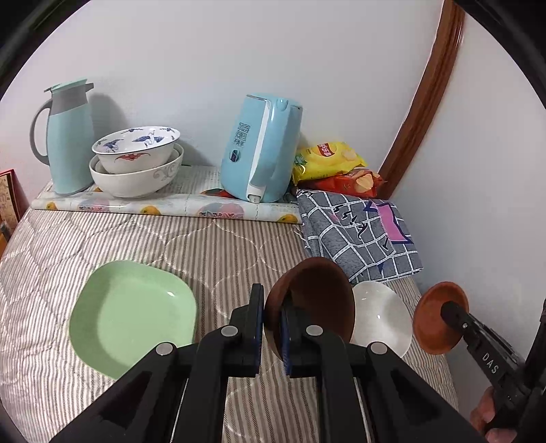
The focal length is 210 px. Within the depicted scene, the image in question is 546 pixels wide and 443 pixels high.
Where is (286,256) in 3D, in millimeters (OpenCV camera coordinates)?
(27, 32, 343)

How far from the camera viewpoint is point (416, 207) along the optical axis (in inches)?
19.77

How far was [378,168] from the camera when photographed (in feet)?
1.944

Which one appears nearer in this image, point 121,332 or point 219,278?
point 121,332

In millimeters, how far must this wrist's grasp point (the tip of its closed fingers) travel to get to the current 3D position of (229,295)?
155

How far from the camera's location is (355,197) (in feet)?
1.287

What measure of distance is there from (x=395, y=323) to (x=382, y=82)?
1.838 ft

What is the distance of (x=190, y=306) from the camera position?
0.213 m

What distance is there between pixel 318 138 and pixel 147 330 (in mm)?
540

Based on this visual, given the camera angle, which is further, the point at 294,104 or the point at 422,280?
the point at 422,280

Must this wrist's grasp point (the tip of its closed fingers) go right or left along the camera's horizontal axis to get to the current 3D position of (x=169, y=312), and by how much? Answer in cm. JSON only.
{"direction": "left", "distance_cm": 11.8}

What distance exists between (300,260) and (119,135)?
0.454 meters

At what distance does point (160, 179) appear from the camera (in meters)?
0.308

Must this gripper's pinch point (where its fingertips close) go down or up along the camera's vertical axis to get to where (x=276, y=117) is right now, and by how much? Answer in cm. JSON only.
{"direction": "up", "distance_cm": 20.4}

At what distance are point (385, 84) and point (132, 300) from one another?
69.8 centimetres

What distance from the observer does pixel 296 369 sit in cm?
6.3

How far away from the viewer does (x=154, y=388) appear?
0.043 metres

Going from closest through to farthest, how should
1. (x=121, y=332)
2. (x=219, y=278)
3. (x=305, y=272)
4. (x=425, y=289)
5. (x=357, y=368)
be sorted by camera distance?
(x=357, y=368) < (x=305, y=272) < (x=121, y=332) < (x=219, y=278) < (x=425, y=289)

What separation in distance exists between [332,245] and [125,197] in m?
0.359

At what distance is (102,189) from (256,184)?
0.278 metres

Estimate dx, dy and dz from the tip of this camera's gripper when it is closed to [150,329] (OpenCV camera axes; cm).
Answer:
(-13.5, 7.1, 6.3)

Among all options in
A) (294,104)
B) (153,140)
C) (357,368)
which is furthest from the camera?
(153,140)

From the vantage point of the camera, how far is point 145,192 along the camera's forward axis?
306 mm

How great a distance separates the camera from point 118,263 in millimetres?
207

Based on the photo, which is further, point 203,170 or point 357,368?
point 203,170

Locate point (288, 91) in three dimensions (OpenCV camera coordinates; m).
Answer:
(0.042, -0.328, 0.390)

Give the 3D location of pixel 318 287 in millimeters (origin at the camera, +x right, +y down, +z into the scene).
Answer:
(32, 33, 133)
